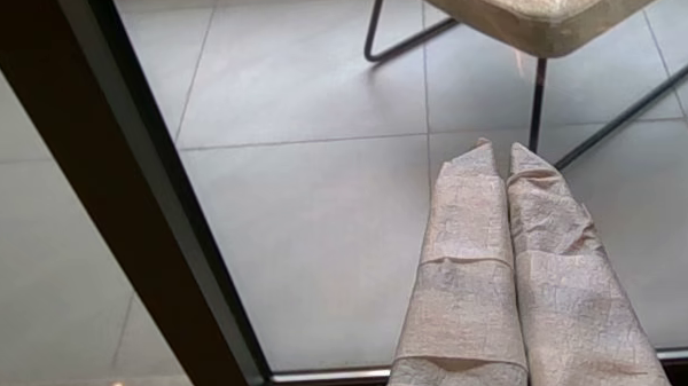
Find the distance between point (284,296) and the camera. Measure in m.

Roughly 1.323 metres

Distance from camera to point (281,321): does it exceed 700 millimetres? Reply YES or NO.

YES

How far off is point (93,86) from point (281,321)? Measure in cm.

Roughly 68.4 centimetres

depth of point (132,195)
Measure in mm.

Roughly 827 millimetres

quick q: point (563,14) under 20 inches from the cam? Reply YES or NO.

NO

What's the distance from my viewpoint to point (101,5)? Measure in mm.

Roughly 713 millimetres

